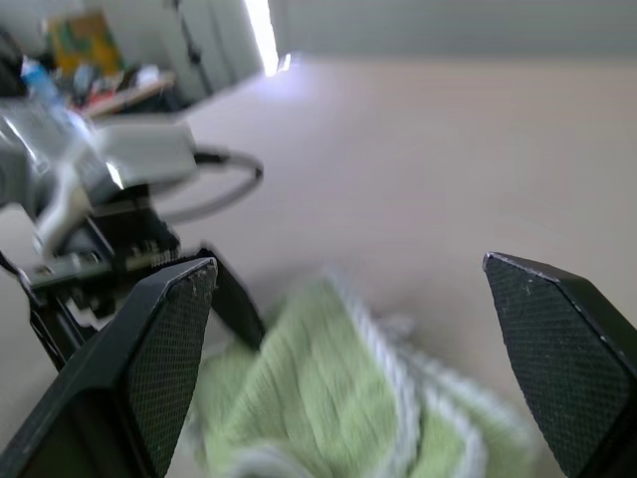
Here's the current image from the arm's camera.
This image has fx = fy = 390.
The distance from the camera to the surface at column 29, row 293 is 6.7 in.
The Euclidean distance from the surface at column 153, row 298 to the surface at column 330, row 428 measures 6.0 in.
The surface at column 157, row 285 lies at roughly 2.9 in from the camera.
